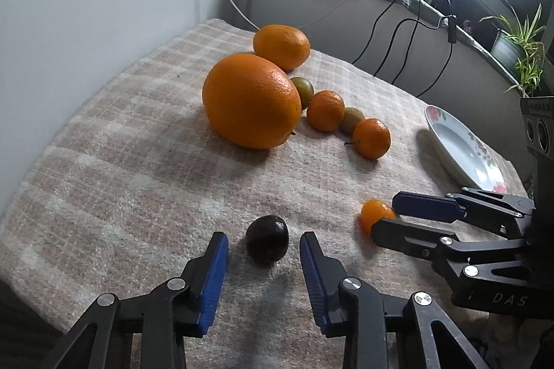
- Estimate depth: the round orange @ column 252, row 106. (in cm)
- Close to 14.7 cm.
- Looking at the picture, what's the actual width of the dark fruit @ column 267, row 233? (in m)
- It's about 0.023 m across.
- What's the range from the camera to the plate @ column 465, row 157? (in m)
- Approximately 0.278 m.
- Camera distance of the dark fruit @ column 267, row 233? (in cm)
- Around 11.7 cm.
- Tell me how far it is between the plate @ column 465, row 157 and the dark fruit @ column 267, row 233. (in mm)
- I get 356 mm.
